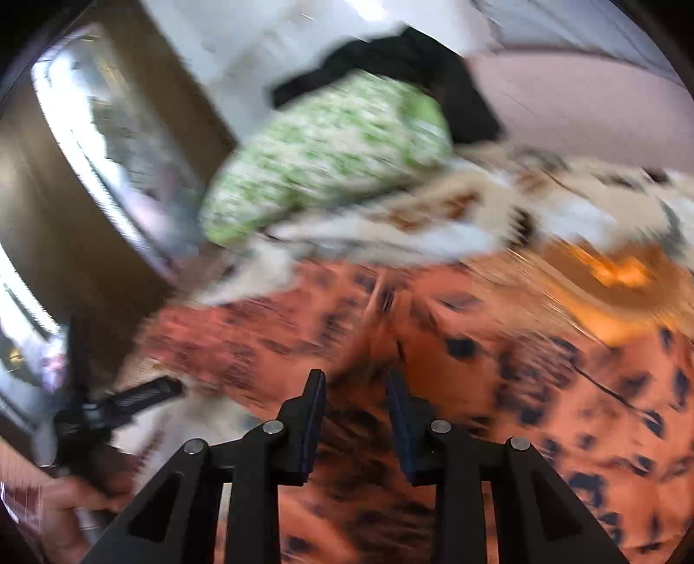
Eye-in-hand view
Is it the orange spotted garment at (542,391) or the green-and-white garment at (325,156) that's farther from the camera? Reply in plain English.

The green-and-white garment is deeper.

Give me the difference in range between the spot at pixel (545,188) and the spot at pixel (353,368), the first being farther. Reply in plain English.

1.7 inches more distance.

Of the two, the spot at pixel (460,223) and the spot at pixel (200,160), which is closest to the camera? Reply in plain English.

The spot at pixel (460,223) is in front.

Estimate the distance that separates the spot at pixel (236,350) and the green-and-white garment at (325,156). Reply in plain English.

10.8 inches or so.

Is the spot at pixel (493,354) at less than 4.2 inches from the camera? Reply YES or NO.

NO

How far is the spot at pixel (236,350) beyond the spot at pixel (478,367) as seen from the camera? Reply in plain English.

Looks like 4.8 inches.

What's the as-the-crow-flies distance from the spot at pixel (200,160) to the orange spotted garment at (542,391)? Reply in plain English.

My estimate is 46.4 inches.

